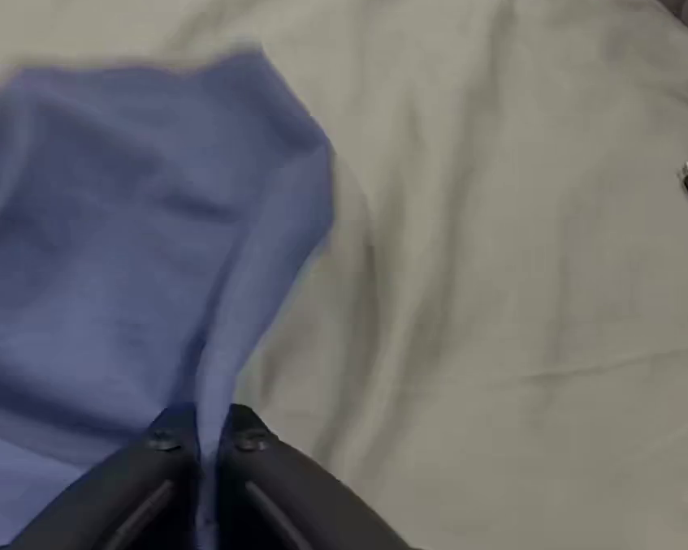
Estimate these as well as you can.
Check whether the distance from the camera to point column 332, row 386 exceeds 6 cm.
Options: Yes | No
Yes
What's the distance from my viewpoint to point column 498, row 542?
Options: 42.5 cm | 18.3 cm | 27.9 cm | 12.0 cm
12.0 cm
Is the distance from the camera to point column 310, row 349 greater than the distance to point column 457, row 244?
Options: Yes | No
No
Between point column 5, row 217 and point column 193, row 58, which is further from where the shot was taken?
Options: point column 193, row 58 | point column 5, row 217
point column 193, row 58
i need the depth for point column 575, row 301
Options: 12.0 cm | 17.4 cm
17.4 cm
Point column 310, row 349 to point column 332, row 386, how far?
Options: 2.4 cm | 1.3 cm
1.3 cm
